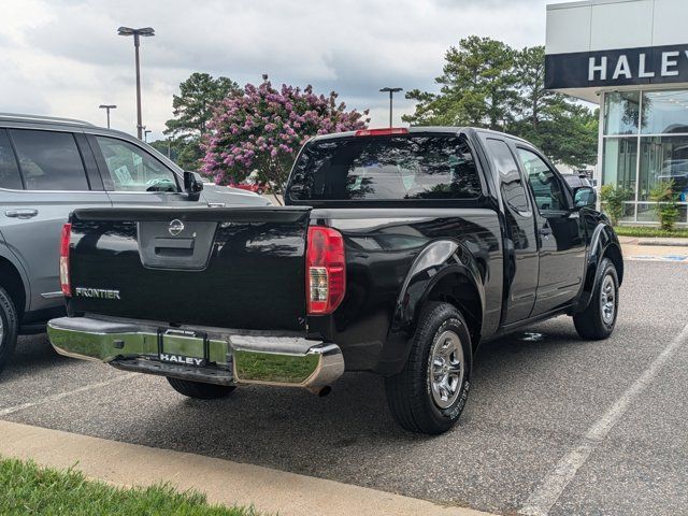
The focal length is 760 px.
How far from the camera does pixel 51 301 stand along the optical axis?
20.5 feet

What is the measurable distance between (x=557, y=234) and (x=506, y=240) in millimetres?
1085

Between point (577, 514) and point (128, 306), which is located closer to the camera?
point (577, 514)

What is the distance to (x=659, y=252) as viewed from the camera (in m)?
16.0

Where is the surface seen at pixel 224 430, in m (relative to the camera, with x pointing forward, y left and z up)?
(4.76, 0.75, -1.08)

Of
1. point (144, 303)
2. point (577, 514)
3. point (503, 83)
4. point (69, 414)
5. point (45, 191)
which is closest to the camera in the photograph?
point (577, 514)

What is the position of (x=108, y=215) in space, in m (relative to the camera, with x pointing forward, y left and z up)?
(4.34, 1.34, 0.24)

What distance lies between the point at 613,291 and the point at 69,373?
5.04m

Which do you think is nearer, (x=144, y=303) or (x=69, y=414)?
(x=144, y=303)

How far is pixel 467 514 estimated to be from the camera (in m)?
3.47

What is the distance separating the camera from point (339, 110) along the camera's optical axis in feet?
73.3

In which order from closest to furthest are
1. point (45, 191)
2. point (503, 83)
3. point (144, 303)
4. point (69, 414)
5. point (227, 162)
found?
point (144, 303) → point (69, 414) → point (45, 191) → point (227, 162) → point (503, 83)

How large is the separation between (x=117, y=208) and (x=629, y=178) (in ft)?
67.0

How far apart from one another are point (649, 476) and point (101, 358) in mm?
2986

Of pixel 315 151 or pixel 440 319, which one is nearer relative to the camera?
pixel 440 319

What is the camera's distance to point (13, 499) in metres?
3.49

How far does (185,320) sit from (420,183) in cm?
213

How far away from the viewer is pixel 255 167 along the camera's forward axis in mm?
21656

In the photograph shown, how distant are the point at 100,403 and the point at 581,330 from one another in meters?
4.39

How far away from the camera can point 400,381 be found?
4.27 meters

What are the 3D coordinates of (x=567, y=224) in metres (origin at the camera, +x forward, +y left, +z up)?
(6.46, -1.89, 0.29)

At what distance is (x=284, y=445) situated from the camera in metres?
4.48

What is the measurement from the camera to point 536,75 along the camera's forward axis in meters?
57.8
